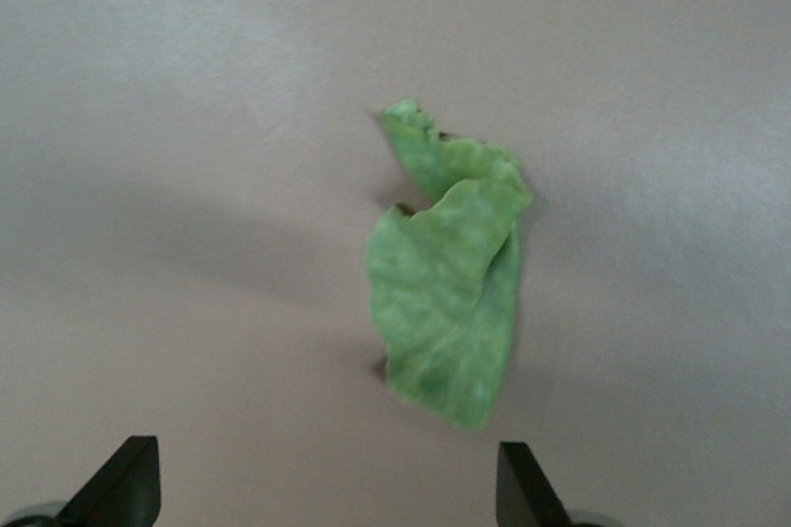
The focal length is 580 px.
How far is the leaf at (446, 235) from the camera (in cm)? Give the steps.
Real size ≈ 12.3 cm
Edges: (426, 406), (458, 139)
Size in pixels = √((458 − 426)² + (406 − 139)²) = 269 px
Depth = focal length × real size / size in pixels = 580 × 12.3 / 269 = 26.5 cm
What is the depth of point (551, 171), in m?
0.253
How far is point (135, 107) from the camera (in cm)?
25.5
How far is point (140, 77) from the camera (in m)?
0.252
